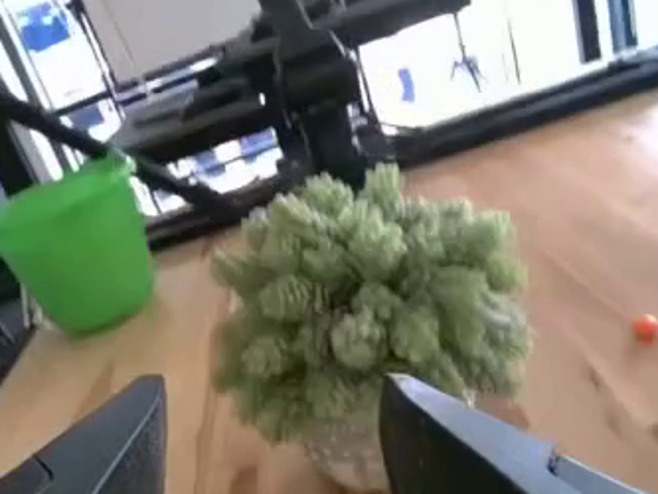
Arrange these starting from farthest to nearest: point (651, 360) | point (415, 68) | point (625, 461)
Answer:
point (415, 68)
point (651, 360)
point (625, 461)

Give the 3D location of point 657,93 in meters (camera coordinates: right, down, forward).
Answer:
(0.333, -0.156, 0.733)

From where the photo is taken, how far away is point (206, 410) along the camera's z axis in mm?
423

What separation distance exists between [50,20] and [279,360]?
3.710 m

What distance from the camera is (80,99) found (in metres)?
3.493

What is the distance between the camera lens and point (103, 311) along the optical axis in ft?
1.904

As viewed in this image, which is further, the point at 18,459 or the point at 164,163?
the point at 164,163

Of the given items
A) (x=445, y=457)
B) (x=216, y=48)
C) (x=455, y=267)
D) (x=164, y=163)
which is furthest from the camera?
(x=216, y=48)

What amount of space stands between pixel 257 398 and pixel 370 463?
0.201ft

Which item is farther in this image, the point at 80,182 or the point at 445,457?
the point at 80,182

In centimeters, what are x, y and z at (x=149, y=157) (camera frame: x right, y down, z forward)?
(-33.5, -16.7, 116.1)

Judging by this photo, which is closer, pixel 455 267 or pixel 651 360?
pixel 455 267

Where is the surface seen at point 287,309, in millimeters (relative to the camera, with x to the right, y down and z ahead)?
(-18, 26, 267)

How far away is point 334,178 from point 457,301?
0.493 metres

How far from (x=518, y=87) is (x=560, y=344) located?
53.4 cm

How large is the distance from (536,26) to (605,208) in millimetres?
3246

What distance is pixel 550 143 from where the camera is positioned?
0.693m

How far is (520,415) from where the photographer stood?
34.4 centimetres

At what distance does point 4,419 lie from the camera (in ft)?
1.595

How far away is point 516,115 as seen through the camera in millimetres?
765

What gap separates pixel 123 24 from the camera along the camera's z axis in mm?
3242

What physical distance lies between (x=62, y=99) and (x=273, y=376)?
3703mm

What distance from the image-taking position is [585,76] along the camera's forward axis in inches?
31.56
